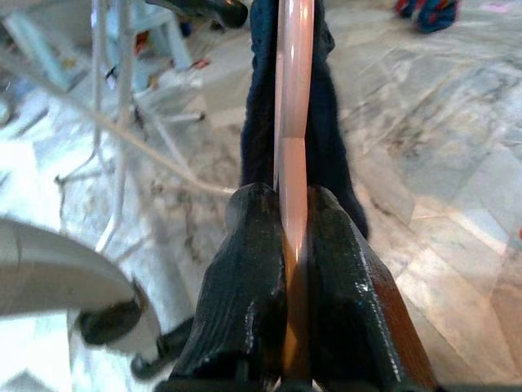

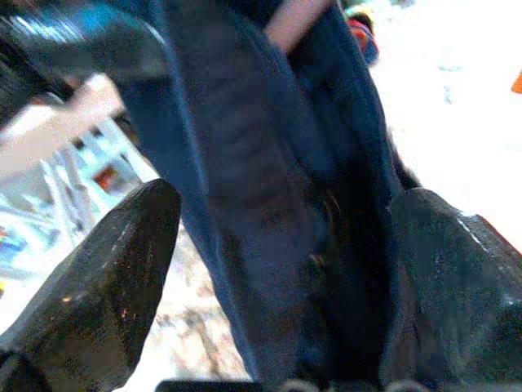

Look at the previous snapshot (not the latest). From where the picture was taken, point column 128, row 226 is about 104 cm away.
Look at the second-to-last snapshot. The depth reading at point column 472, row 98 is 128 cm.
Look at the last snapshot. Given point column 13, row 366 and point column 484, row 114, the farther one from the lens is point column 484, row 114.
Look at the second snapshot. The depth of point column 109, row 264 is 6 cm.
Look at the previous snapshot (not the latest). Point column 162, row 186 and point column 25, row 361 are 60 cm apart.
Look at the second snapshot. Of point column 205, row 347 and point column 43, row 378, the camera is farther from point column 205, row 347.
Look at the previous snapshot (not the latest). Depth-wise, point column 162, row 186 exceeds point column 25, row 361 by 33 cm.
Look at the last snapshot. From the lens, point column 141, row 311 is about 7 cm away.
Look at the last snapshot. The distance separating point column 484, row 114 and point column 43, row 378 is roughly 134 cm.
